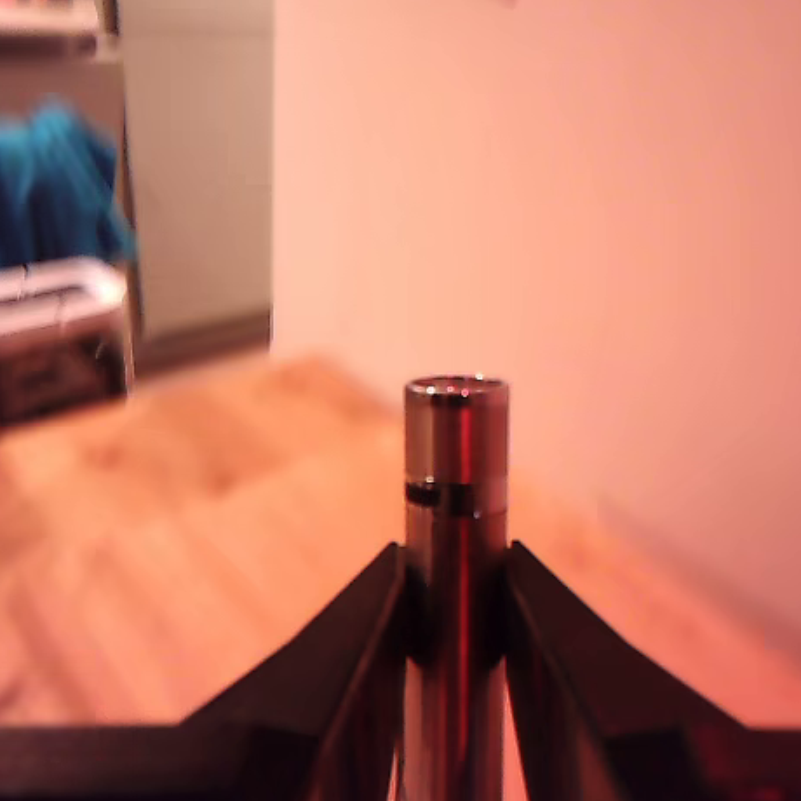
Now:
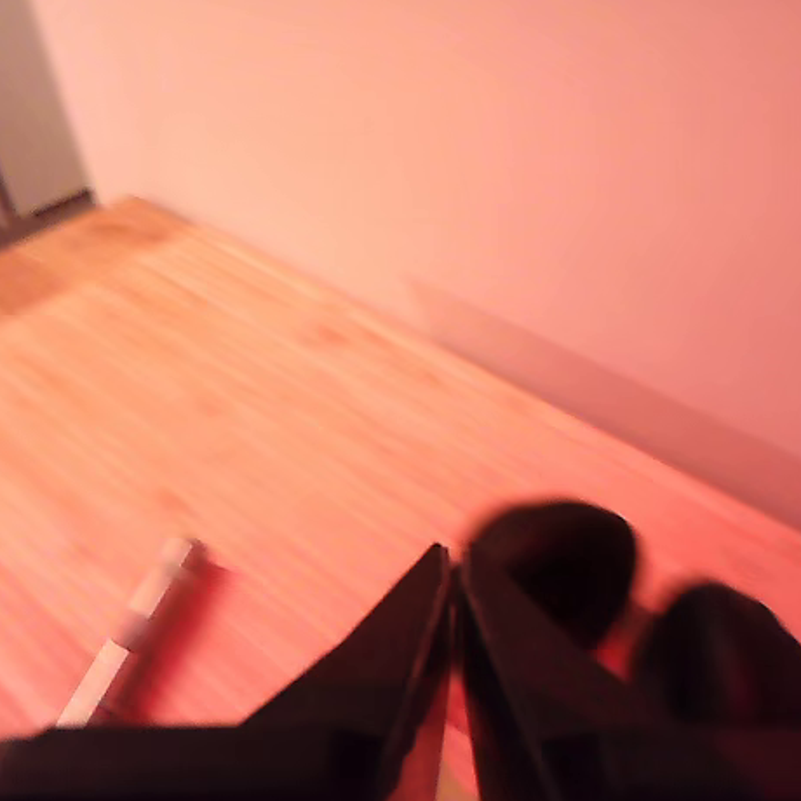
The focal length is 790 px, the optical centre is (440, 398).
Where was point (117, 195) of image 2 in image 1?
[298, 347]
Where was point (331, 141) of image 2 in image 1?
[554, 355]
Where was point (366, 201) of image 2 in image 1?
[575, 413]
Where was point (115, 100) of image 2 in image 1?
[330, 274]
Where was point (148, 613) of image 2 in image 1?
out of view
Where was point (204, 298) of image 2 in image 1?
hidden
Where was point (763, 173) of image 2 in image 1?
out of view
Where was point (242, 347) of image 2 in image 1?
hidden
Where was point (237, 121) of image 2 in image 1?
[455, 317]
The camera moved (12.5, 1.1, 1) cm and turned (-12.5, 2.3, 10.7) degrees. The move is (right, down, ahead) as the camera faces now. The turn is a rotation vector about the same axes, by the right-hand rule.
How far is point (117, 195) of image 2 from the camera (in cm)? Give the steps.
In image 1: (298, 347)
Lens distortion: small
With the camera's turn undone = (298, 347) rotated by (12.5, -2.3, -10.7) degrees = (236, 201)
Parallax in x = 236 - 117 = 119 px
Pixels from centre = 236 - 440 = -204 px
Depth = (focal length × move right - pixels from centre × move ahead) / parallax = (790 × 12.5 - (-204) × 1) / 119 = (9875 - (-204)) / 119 = 10079 / 119 = 84.7 cm
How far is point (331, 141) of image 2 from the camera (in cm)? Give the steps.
In image 1: (554, 355)
Lens distortion: small
With the camera's turn undone = (554, 355) rotated by (12.5, -2.3, -10.7) degrees = (499, 160)
Parallax in x = 499 - 331 = 168 px
Pixels from centre = 499 - 440 = 59 px
Depth = (focal length × move right - pixels from centre × move ahead) / parallax = (790 × 12.5 - 59 × 1) / 168 = (9875 - 59) / 168 = 9816 / 168 = 58.4 cm
